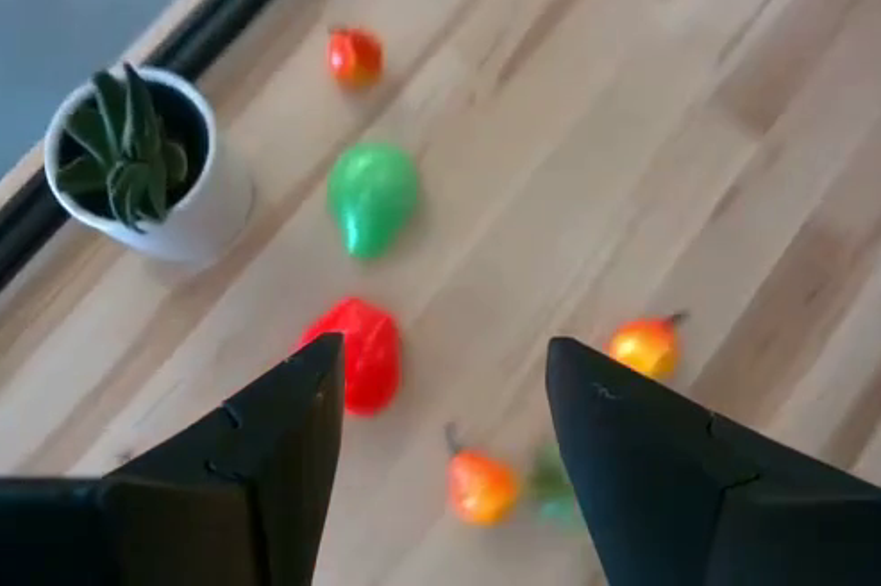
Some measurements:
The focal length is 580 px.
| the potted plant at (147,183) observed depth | 23.9cm. |
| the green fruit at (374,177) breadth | 4.7cm. |
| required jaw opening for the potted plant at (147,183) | 9.7cm. |
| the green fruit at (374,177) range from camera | 30.3cm. |
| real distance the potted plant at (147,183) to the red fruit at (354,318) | 11.5cm. |
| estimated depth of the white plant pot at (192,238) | 27.5cm. |
